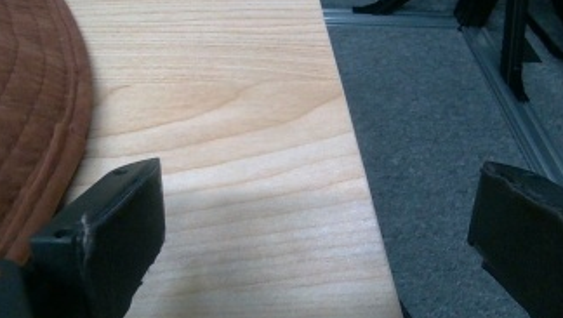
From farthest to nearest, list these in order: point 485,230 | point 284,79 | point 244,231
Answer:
point 284,79 > point 244,231 > point 485,230

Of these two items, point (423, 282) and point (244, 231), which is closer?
point (244, 231)

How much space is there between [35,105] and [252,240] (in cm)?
8.9

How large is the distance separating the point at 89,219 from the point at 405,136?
99.9 cm

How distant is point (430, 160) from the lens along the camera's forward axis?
0.951m

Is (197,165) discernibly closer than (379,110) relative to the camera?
Yes

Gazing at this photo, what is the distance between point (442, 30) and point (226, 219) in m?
1.373

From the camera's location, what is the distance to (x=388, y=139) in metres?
0.982

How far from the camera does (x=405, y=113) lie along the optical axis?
1.042 meters

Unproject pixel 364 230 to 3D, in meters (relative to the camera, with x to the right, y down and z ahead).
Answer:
(0.027, 0.023, 0.122)

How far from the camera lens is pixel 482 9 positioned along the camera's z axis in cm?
122.8

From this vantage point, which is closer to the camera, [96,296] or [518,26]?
[96,296]

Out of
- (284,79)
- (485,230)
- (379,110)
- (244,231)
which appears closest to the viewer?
(485,230)

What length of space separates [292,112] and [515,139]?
1.065m

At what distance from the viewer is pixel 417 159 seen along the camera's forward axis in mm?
951

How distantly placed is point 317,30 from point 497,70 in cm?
121.4

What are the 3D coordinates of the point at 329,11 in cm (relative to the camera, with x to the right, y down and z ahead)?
(16.2, -50.2, 128.9)

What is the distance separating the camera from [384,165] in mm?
932

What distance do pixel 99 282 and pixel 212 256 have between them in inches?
2.00

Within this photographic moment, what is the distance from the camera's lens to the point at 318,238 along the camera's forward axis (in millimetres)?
119

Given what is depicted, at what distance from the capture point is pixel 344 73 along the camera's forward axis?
3.687 feet

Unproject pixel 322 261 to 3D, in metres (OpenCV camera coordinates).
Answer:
(0.012, 0.031, 0.115)

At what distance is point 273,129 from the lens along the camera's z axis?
5.70 inches
